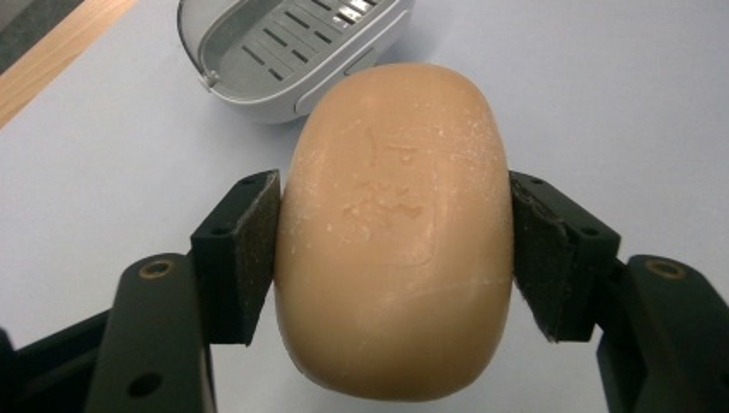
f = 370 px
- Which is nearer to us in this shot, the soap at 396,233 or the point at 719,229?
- The soap at 396,233, it seems.
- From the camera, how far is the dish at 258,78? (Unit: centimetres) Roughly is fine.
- Estimated at 20 centimetres.
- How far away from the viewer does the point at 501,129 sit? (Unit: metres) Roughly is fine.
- Somewhere near 0.22 metres.
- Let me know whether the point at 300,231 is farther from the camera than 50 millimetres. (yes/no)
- Yes.
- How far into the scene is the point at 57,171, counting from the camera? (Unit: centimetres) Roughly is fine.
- Its depth is about 24 centimetres.
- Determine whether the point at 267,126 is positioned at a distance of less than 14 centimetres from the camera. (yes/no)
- No.
